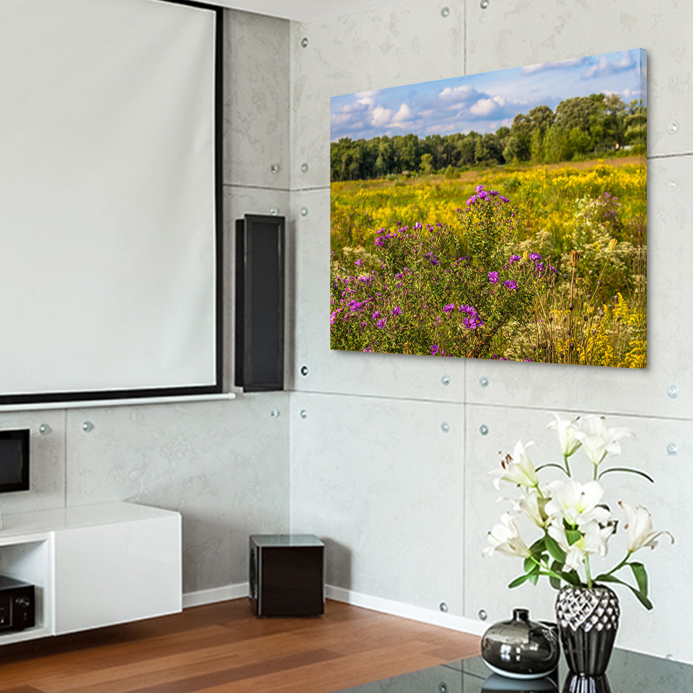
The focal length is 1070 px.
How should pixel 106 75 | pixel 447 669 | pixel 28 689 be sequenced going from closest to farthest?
pixel 447 669 → pixel 28 689 → pixel 106 75

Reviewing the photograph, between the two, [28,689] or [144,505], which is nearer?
[28,689]

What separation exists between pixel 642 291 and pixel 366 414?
1617mm

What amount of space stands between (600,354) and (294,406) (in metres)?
1.89

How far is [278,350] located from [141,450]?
0.86 meters

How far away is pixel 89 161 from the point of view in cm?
476

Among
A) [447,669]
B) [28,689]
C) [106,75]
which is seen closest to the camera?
[447,669]

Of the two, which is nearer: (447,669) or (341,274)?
(447,669)

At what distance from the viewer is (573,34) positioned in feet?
14.1

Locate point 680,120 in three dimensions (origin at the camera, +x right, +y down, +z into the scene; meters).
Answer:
(1.24, -0.84, 3.99)

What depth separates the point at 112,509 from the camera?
476 centimetres

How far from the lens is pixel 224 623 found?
491cm

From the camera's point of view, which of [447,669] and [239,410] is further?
[239,410]

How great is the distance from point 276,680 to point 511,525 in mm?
1957

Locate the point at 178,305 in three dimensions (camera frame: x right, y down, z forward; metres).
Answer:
(-0.80, -0.19, 5.10)

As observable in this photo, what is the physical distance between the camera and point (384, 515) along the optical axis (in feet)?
16.8

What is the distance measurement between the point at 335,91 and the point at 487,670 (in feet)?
11.0

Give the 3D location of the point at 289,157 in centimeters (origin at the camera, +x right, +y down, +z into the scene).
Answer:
(-30, -98, 556)

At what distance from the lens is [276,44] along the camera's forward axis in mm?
5480

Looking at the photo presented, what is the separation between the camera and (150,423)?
5.03 metres

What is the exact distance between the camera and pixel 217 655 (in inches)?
174

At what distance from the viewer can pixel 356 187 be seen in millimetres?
5117

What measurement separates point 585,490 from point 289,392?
3.36 m
